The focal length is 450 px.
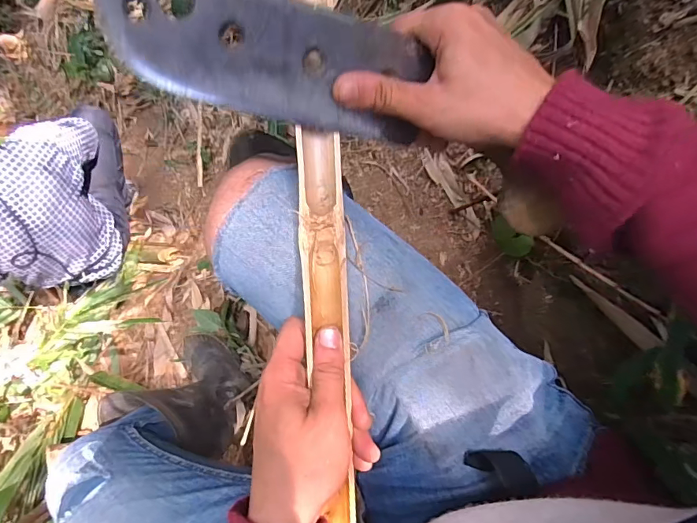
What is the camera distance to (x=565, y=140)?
0.273 m

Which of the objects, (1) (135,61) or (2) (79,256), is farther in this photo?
(2) (79,256)

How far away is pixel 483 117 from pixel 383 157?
0.486 meters

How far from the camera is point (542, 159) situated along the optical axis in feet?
0.936

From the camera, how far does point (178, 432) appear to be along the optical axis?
562 millimetres

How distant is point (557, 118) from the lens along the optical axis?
0.893ft

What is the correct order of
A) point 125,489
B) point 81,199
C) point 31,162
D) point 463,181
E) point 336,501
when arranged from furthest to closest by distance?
point 81,199
point 31,162
point 463,181
point 125,489
point 336,501

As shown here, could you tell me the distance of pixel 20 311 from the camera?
60.05 inches

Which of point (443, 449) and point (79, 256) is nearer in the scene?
point (443, 449)

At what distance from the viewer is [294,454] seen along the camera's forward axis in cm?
26.1

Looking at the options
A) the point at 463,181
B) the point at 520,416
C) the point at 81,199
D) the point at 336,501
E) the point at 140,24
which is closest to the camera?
the point at 140,24

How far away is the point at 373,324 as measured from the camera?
12.74 inches

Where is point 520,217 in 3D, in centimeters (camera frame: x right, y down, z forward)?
(14.0, -3.5, 38.2)

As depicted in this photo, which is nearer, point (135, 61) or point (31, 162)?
point (135, 61)

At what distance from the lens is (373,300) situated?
0.324 meters

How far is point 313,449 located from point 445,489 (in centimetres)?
14.1

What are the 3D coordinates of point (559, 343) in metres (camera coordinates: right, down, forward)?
(0.238, 0.095, 0.527)

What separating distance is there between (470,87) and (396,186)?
1.557ft

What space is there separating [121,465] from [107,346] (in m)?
1.027

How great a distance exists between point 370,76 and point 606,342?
0.383 metres

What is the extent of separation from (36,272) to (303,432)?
50.66 inches

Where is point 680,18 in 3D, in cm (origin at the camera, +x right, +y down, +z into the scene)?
(30.7, -22.4, 45.3)

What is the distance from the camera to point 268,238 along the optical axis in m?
0.318
